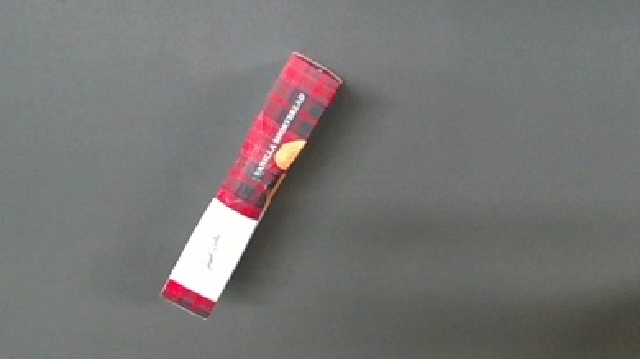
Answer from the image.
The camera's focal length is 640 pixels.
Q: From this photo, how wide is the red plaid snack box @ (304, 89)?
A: about 1.5 in
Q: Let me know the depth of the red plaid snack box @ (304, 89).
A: about 18.1 in
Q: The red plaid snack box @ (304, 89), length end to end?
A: about 8.6 in
